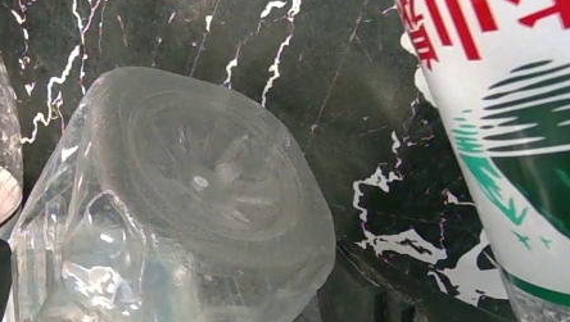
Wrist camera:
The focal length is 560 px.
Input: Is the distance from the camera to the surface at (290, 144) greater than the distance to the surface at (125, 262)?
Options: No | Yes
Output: Yes
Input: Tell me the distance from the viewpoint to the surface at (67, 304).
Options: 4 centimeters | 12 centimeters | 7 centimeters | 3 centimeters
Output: 12 centimeters
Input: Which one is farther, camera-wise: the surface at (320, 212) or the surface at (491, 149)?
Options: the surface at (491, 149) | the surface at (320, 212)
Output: the surface at (320, 212)
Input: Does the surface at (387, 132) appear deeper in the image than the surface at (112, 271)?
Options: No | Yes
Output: Yes
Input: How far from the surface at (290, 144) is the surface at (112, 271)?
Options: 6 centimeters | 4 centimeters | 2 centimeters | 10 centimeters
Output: 6 centimeters
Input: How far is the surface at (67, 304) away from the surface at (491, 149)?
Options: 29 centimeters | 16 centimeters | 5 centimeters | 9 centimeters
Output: 9 centimeters
